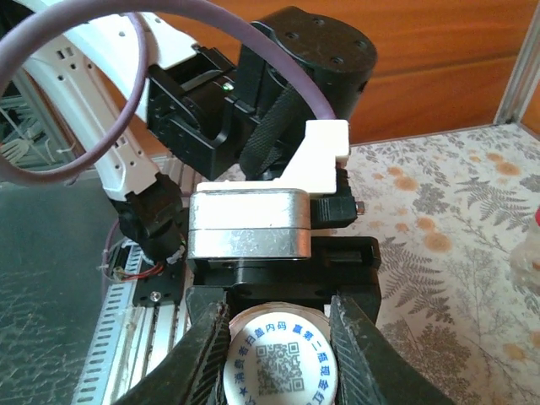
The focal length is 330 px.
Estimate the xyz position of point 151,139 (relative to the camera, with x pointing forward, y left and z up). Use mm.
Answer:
(755, 276, 152)

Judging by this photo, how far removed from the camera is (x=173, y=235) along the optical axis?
490mm

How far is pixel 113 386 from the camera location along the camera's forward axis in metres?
0.393

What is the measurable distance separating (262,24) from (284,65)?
0.059 meters

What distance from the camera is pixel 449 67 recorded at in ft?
2.309

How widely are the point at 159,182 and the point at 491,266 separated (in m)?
0.483

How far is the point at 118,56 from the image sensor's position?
0.247 m

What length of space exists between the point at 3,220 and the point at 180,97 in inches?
25.79

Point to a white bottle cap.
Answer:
(283, 364)

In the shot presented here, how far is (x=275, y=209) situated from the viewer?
10.7 cm

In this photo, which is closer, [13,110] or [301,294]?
[301,294]

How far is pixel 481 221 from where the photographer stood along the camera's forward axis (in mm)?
529

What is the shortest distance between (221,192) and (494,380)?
16.17 inches

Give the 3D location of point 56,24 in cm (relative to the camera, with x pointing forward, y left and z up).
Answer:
(9.2, 6.0, 5.1)

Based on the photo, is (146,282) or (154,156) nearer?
(146,282)

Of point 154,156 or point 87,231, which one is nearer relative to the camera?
point 87,231

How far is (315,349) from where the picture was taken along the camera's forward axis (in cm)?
6.3

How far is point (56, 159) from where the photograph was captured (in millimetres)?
788
